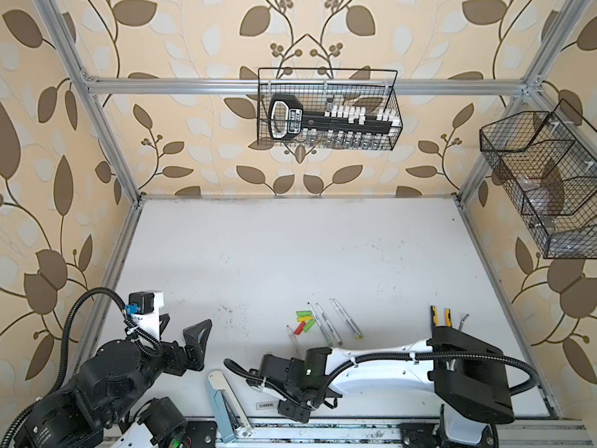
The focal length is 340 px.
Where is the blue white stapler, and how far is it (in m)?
(233, 423), 0.753 m
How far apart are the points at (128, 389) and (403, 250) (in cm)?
88.6
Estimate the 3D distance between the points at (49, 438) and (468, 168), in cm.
128.3
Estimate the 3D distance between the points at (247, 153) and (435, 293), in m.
0.717
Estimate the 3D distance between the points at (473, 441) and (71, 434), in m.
0.634
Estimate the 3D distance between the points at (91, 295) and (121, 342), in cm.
14.2
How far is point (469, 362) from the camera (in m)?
0.480
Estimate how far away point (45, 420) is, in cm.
43.0
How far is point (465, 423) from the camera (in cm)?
55.6
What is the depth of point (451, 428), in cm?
59.9
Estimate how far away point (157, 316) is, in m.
0.549
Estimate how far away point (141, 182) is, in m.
1.258
